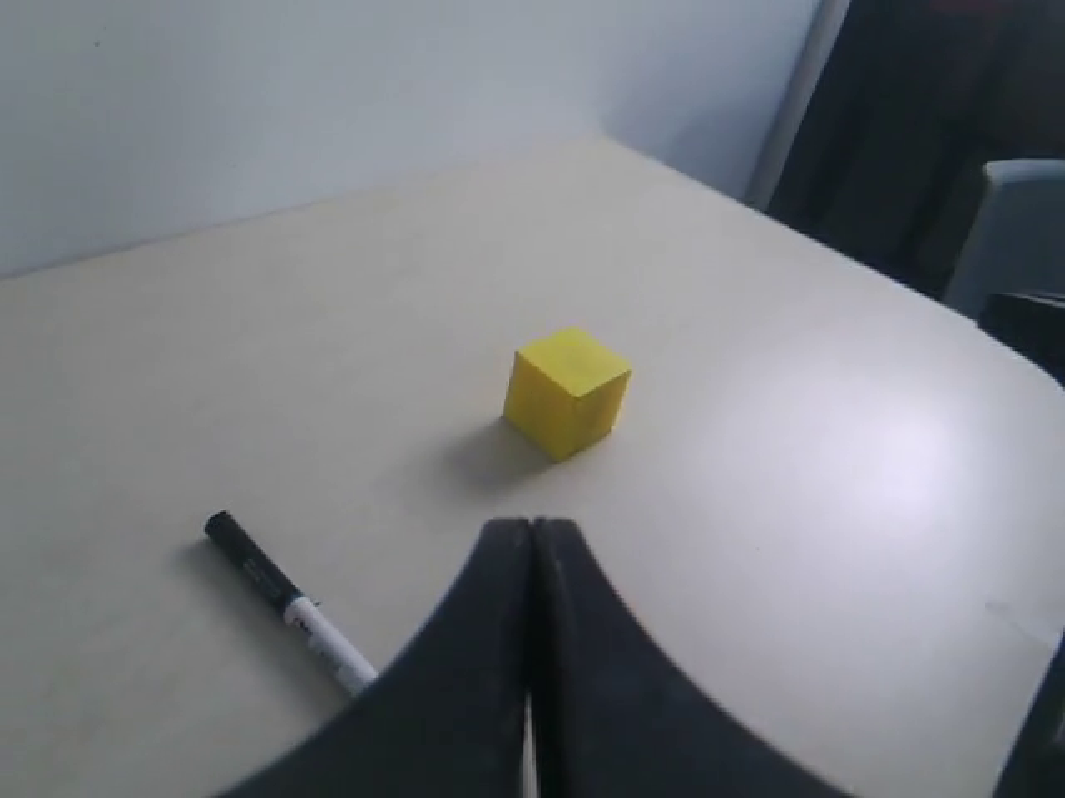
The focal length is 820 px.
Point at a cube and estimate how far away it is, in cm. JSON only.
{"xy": [566, 391], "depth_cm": 53.4}
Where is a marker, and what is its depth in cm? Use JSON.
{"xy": [287, 600], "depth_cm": 42.8}
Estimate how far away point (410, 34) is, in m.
0.756
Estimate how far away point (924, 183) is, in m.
1.569
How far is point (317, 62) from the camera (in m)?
0.704
